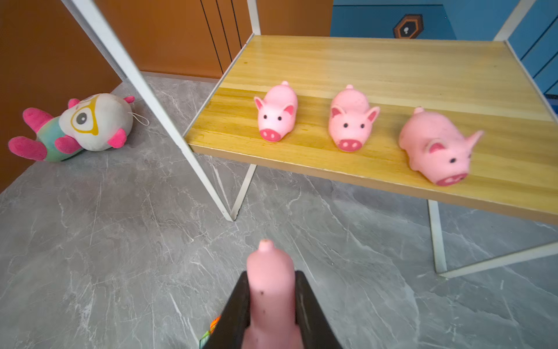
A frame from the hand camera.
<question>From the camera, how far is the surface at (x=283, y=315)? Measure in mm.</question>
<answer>80 millimetres</answer>
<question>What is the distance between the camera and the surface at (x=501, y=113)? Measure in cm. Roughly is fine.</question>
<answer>15 centimetres</answer>
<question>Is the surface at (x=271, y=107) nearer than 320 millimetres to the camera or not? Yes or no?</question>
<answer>Yes</answer>
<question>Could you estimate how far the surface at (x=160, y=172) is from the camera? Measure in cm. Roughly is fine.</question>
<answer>37 centimetres</answer>
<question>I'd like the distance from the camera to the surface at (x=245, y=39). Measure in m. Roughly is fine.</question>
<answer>0.45 metres</answer>
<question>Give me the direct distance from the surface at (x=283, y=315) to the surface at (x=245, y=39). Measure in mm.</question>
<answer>508 millimetres</answer>
